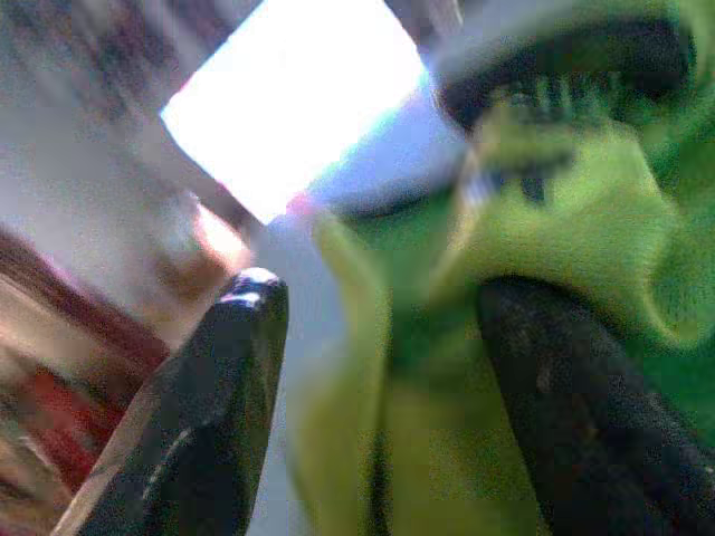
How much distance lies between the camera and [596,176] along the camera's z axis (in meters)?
0.084

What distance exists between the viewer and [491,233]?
3.35 inches

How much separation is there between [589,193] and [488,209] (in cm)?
1.8

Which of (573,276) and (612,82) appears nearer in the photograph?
(573,276)

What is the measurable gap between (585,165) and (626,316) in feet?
0.098

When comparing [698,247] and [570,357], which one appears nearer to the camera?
[570,357]

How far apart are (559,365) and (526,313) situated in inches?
0.45

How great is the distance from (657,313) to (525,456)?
0.034 m

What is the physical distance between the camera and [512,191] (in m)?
0.089

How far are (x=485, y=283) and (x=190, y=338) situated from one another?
54 mm

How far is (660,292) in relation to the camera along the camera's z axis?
0.083 m

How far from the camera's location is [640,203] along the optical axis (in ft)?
0.260

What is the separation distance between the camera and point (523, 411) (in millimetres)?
75

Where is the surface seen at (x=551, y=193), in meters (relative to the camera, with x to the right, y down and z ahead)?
(0.036, -0.014, 0.085)

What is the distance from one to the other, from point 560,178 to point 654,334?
33 millimetres

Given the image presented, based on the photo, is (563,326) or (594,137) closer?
(563,326)

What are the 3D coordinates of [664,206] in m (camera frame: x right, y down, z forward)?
(0.053, -0.011, 0.079)

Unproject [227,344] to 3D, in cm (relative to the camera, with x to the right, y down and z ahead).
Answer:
(-2.0, 1.1, 6.9)

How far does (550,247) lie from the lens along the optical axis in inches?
3.09

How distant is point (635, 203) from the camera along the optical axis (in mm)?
79

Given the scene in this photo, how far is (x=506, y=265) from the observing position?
84 millimetres
